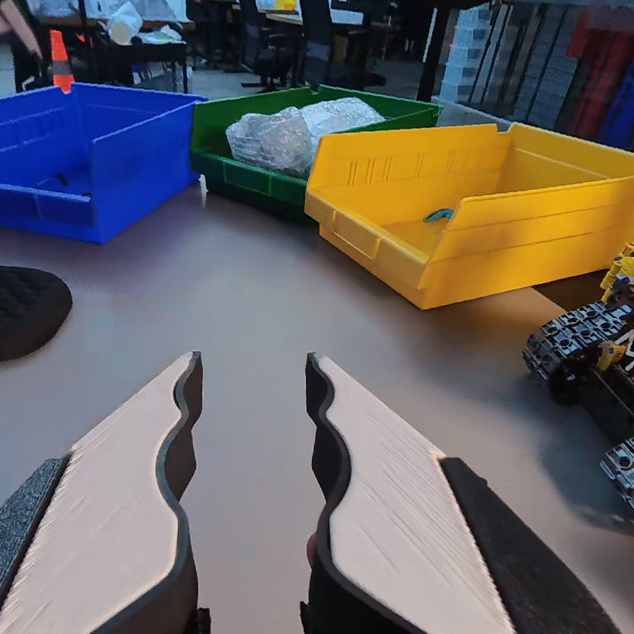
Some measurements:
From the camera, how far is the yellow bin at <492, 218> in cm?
Roughly 42.3 centimetres
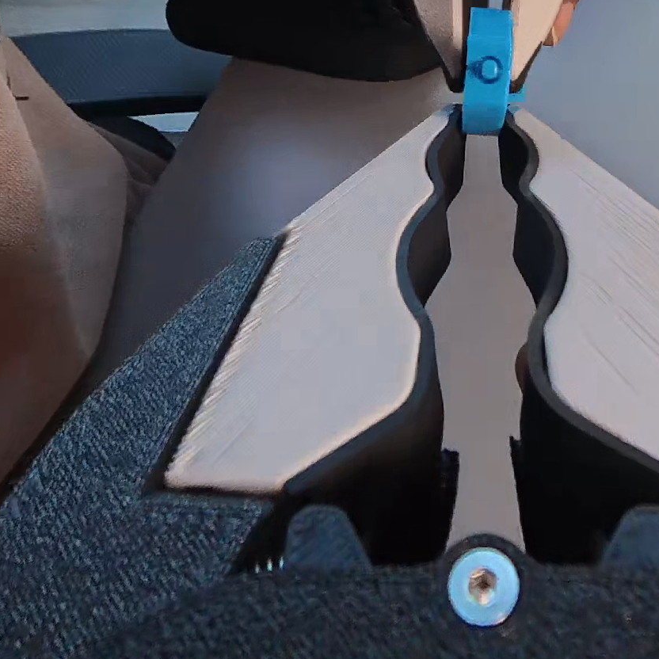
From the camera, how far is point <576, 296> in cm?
Roughly 8.1 centimetres
